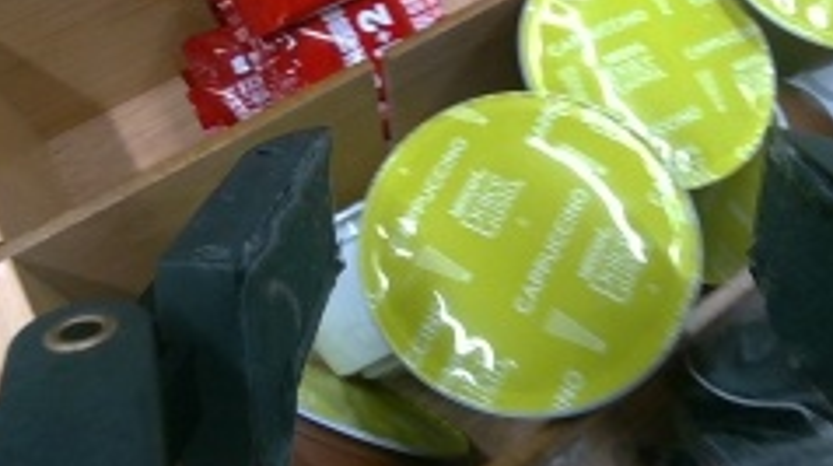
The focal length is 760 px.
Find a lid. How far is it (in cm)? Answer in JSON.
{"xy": [526, 225], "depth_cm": 11.8}
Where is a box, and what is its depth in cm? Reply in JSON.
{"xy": [19, 12], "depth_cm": 16.8}
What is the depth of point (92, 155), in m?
0.201
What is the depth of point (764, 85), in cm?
15.2
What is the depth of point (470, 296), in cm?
11.3
